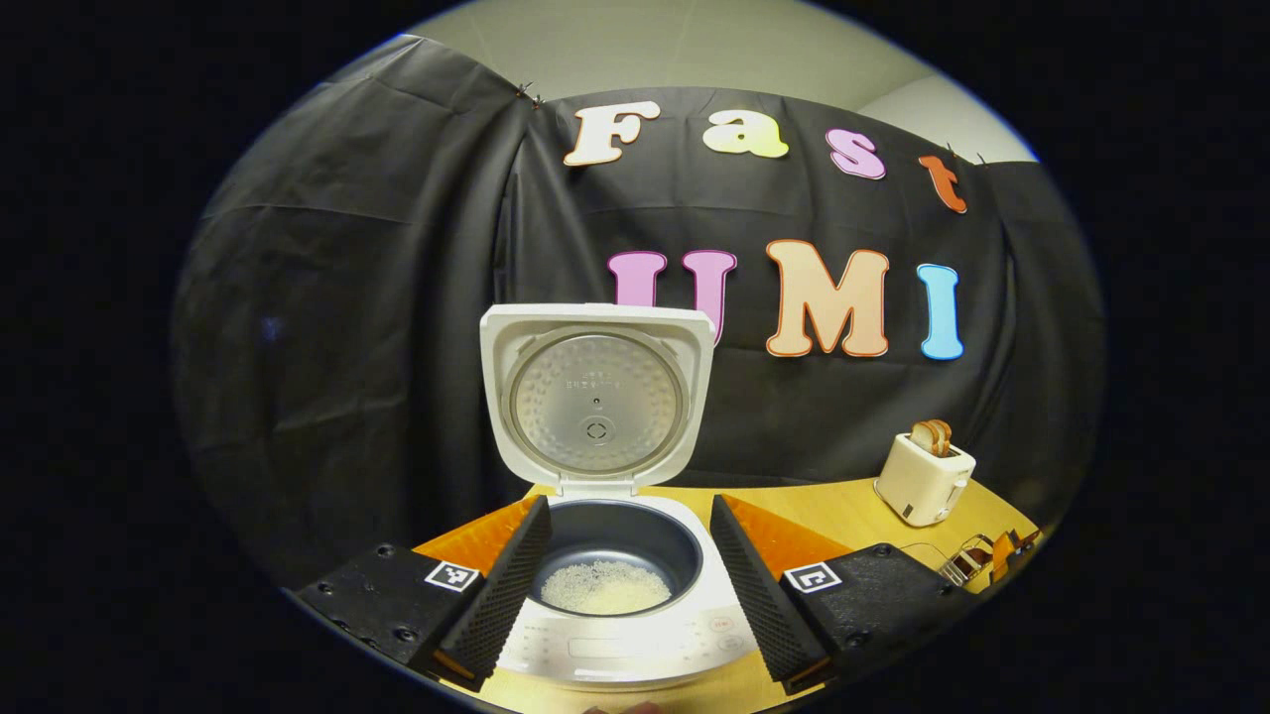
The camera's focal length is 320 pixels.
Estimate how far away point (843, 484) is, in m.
0.555
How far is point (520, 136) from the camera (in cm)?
68.2
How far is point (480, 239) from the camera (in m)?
0.645
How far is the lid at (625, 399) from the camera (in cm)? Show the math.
Actual size ≈ 22.2 cm
Edges: (487, 399), (703, 399)
Apparent size = 703 - 487 = 216 px
Depth = focal length · actual size / apparent size = 320 · 22.2 / 216 = 32.9 cm
